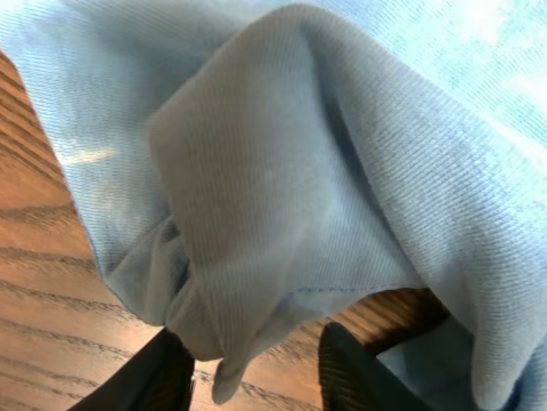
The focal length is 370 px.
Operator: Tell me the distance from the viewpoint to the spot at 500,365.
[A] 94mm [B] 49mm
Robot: A
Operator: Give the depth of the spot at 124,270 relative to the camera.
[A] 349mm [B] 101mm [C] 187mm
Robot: B
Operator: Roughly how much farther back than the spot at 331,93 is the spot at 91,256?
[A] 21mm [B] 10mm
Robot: A
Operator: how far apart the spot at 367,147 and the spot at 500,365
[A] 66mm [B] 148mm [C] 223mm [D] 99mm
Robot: A
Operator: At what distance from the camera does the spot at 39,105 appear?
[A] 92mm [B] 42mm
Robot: A
